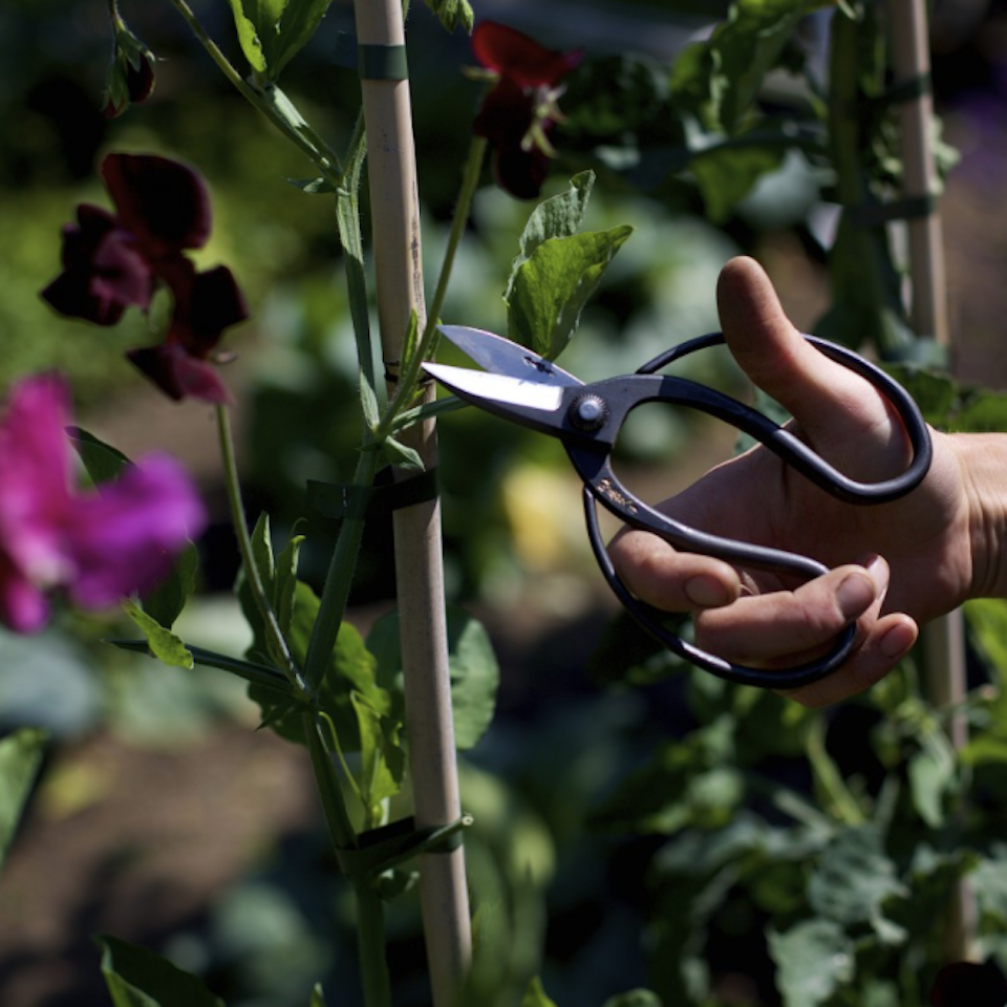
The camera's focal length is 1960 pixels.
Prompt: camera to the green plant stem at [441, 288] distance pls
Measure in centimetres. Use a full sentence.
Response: The green plant stem at [441, 288] has a depth from the camera of 60.2 cm.

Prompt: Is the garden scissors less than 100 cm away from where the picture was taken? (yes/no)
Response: yes

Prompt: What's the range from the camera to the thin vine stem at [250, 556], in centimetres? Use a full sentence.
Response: The thin vine stem at [250, 556] is at a depth of 60.2 cm.

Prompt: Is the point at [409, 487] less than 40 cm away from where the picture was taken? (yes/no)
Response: no

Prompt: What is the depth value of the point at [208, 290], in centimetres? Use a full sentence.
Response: Along the camera's viewing axis, the point at [208, 290] is 56.5 cm out.

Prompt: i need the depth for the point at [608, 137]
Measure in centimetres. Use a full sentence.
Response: The camera is separated from the point at [608, 137] by 85.8 cm.

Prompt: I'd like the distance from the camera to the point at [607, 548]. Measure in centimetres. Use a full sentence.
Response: In camera coordinates, the point at [607, 548] has a depth of 64.1 cm.

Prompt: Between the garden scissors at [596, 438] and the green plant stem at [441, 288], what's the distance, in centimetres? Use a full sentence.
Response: Measured point to point, the garden scissors at [596, 438] and the green plant stem at [441, 288] are 7.9 cm apart.

